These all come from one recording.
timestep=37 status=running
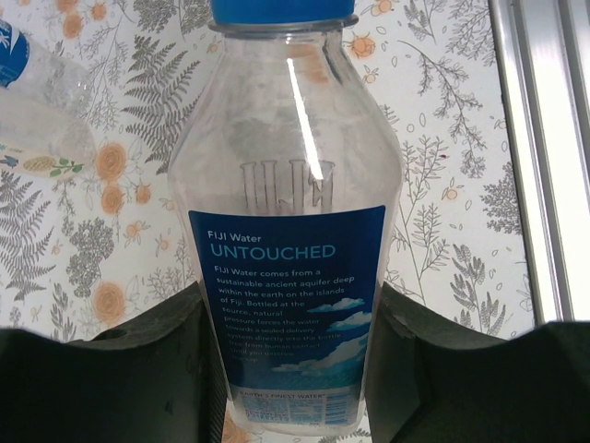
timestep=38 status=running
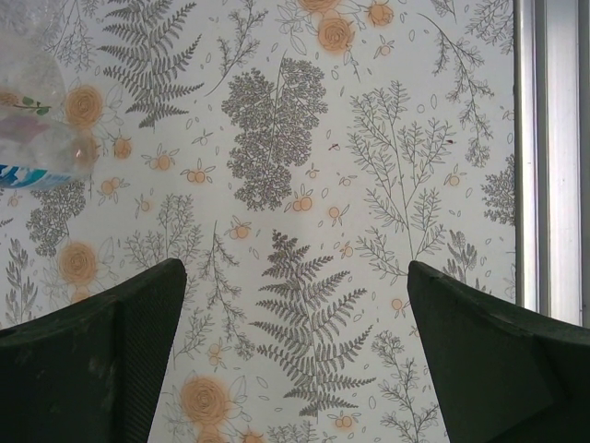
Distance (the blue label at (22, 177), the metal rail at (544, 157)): 0.41 m
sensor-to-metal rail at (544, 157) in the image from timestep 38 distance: 0.27 m
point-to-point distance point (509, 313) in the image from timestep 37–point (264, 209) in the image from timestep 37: 0.26 m
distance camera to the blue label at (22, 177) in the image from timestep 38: 0.29 m
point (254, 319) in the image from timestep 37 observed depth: 0.09 m
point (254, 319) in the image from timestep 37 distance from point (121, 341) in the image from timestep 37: 0.03 m
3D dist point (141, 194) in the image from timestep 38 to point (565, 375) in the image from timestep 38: 0.33 m
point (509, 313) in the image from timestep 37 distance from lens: 0.26 m
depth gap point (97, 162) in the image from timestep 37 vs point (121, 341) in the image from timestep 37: 0.32 m
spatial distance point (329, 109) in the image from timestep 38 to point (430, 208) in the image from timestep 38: 0.11 m
